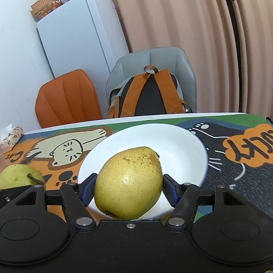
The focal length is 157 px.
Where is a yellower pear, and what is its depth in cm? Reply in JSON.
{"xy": [129, 181], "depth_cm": 10.9}
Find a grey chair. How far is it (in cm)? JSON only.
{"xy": [170, 61], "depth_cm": 66.5}
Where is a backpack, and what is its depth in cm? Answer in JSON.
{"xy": [147, 96], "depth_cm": 65.1}
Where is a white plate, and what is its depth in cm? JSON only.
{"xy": [185, 151], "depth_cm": 25.1}
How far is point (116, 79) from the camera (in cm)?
79.5
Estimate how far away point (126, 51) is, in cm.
122.8
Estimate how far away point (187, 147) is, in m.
0.250
